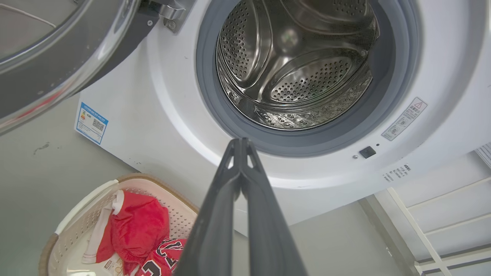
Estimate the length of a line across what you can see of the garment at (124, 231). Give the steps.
Real span ≈ 13.8 cm
Opposite edges: (97, 221), (158, 245)
Apparent span = √((158 - 97)² + (245 - 221)²) = 66 px
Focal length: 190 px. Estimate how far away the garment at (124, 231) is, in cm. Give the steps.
Depth = focal length · real span / apparent span = 190 · 13.8 / 66 = 39.7 cm
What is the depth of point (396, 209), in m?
1.604
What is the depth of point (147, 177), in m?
0.407
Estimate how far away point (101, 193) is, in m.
0.335
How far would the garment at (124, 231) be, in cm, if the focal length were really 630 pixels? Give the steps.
Depth = focal length · real span / apparent span = 630 · 13.8 / 66 = 131.7 cm
